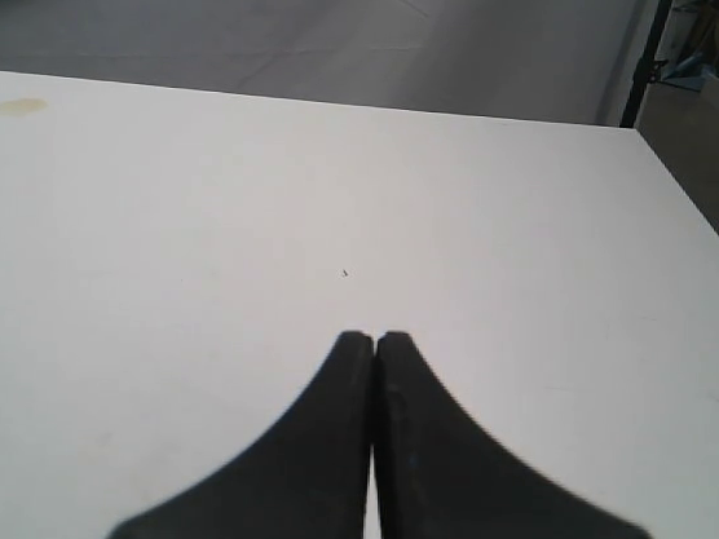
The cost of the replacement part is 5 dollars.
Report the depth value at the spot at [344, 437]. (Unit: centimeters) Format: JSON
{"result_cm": 8.0}
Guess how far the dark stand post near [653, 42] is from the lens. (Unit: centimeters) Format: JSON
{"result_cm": 113.9}
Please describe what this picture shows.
The picture shows a mostly bare white tabletop with a tiny dark speck on it, a dark two-fingered gripper in the foreground, and a grey backdrop behind the table.
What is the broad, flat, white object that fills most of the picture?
A tabletop
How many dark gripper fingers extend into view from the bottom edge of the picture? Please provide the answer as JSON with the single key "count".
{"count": 2}
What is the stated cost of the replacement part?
5 dollars
